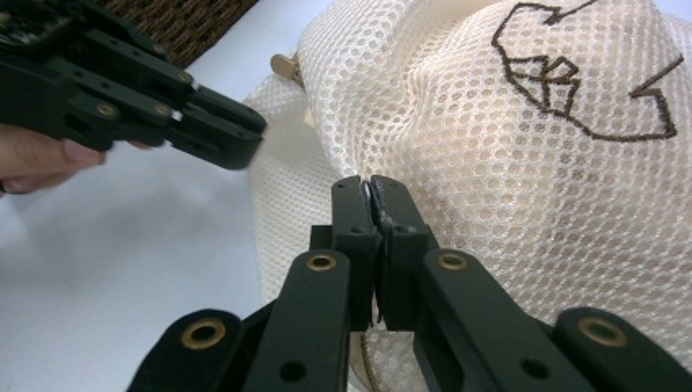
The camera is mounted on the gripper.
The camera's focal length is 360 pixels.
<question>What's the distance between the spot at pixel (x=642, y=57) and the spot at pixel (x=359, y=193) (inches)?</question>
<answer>Roughly 4.3 inches.</answer>
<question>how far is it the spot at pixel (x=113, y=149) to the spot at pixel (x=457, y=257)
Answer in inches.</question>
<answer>Roughly 13.5 inches.</answer>
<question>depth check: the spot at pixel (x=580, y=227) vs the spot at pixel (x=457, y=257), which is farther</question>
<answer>The spot at pixel (x=580, y=227).</answer>
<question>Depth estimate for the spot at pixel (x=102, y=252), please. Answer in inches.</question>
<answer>Roughly 10.4 inches.</answer>
